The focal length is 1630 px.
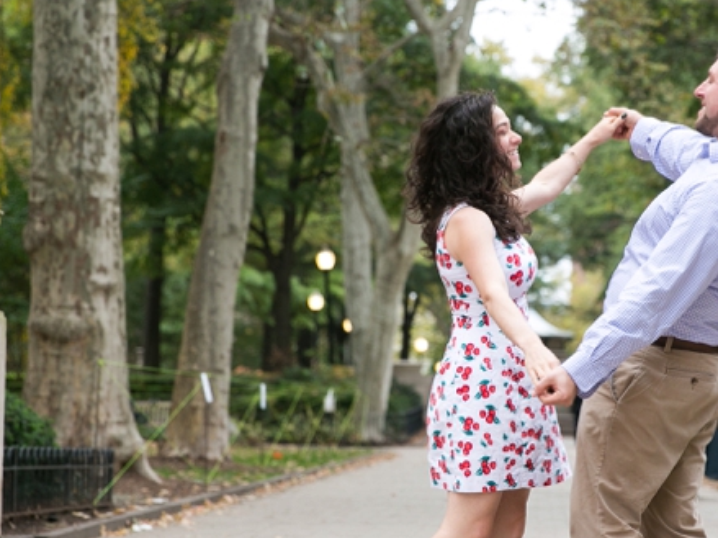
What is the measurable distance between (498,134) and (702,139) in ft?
2.09

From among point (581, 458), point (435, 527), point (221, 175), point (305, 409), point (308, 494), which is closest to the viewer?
point (581, 458)

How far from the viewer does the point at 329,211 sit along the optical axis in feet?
153

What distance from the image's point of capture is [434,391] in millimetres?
5211

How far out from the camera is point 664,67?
89.6ft

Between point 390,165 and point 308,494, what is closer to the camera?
point 308,494

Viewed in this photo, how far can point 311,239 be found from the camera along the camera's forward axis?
4822 centimetres

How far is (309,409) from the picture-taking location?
107 ft

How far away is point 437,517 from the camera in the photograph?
46.2ft

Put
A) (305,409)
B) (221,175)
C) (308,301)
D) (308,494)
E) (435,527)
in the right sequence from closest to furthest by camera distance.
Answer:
(435,527), (308,494), (221,175), (305,409), (308,301)

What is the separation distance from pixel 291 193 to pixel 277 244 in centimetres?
850

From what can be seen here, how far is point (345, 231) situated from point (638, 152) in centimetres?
2716

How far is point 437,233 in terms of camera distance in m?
5.08

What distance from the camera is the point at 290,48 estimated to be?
27.9 m

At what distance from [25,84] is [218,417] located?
568 inches

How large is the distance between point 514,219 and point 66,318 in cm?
933

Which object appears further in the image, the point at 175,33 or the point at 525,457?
the point at 175,33

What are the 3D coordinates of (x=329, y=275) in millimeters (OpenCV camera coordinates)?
(-808, 183, 45482)

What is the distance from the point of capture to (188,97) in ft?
129

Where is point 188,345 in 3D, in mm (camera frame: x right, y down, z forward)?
(-2275, 1034, 22103)

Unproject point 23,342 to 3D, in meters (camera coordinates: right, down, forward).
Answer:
(-8.38, 1.85, 41.59)

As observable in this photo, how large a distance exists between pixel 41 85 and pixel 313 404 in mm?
19639

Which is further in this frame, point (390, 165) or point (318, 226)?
point (318, 226)
